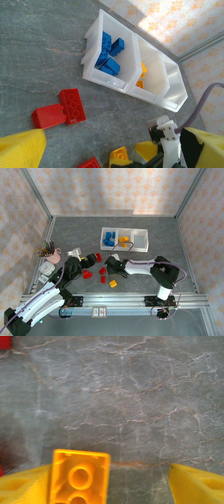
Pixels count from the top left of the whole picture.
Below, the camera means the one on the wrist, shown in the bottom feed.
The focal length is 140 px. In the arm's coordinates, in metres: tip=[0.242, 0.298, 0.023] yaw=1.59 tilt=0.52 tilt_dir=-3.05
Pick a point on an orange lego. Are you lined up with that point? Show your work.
Orange lego: pixel (80, 476)
Spot straight below the gripper: (114, 467)
Offset right in the image ≈ -0.019 m
Offset up in the image ≈ 0.000 m
Image right, in the arm's axes = (cos(yaw), sin(yaw)) = (cos(1.59), sin(1.59)) = (-0.019, 1.000)
Image up, in the arm's axes = (-sin(yaw), cos(yaw)) = (-1.000, -0.019)
Move = offset right × image right + offset up × image up = -0.019 × (-0.019, 1.000) + 0.000 × (-1.000, -0.019) = (0.000, -0.019) m
New position = tip + move = (0.242, 0.298) + (0.000, -0.019) = (0.242, 0.279) m
Length of the move = √(0.000² + (-0.019)²) = 0.019 m
Lined up (within 0.02 m)? 0.019 < 0.02, so yes
